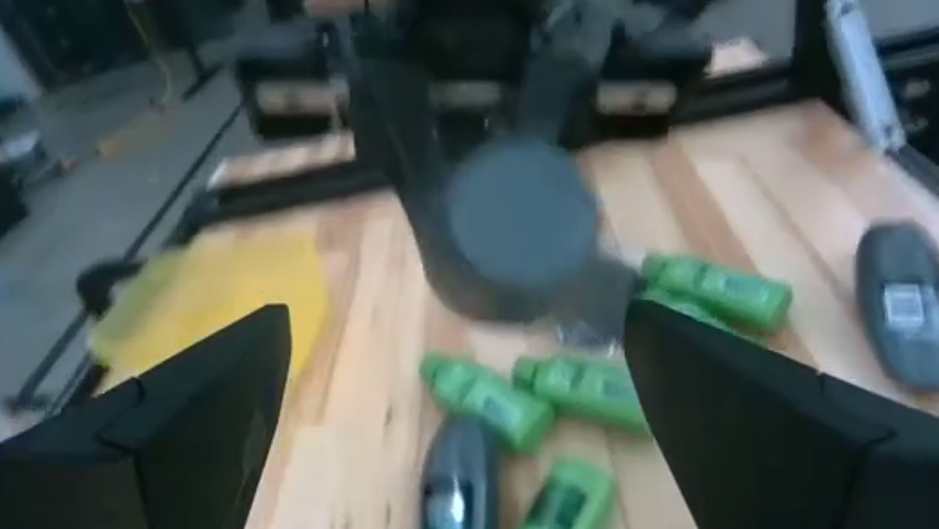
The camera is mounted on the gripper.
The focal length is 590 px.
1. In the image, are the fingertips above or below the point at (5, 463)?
above
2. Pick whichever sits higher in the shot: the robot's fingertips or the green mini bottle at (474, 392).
the robot's fingertips
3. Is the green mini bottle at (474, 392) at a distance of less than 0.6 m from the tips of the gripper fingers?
yes
